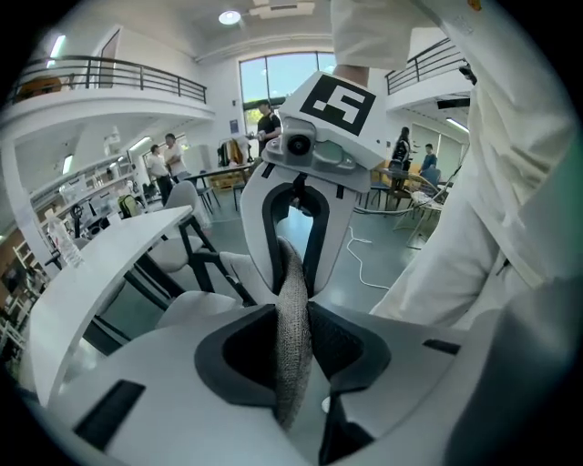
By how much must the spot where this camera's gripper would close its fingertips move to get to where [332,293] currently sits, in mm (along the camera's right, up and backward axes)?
(296, -374, -838)

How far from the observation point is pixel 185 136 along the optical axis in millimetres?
3421

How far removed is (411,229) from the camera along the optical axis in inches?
58.92

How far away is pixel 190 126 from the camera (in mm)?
3281

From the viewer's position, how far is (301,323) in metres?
0.09

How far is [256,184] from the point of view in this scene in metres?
0.11

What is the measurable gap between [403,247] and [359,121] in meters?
1.68

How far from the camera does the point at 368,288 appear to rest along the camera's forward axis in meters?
0.95

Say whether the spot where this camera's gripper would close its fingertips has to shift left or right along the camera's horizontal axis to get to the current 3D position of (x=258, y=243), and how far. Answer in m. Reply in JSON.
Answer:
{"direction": "left", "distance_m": 0.033}

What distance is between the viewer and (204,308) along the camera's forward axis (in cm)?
44.3

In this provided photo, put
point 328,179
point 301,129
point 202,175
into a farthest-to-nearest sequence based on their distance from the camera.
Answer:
1. point 202,175
2. point 328,179
3. point 301,129

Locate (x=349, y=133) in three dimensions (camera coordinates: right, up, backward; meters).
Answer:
(0.046, 0.081, -0.090)

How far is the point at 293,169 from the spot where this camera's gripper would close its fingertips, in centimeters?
11.3

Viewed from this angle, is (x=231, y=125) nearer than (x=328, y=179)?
No

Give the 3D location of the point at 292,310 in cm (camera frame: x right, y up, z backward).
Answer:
(0.2, -5.4, -9.2)

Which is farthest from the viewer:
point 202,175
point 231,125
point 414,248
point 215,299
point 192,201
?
point 231,125

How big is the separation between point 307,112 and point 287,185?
2.52 inches

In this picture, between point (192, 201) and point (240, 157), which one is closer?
point (192, 201)

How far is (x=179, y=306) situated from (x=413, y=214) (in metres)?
2.86

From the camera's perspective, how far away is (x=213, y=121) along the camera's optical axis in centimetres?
331.7

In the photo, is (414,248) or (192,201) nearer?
(192,201)

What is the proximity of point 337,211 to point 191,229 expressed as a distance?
0.88 metres

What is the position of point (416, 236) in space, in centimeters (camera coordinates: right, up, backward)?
(157.6, -0.7, -137.3)

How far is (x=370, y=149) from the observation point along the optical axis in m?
0.09

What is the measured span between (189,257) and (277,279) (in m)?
0.81

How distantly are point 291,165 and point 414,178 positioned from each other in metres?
1.80

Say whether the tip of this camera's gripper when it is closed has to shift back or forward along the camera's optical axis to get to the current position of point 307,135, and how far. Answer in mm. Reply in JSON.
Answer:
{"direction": "back", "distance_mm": 20}
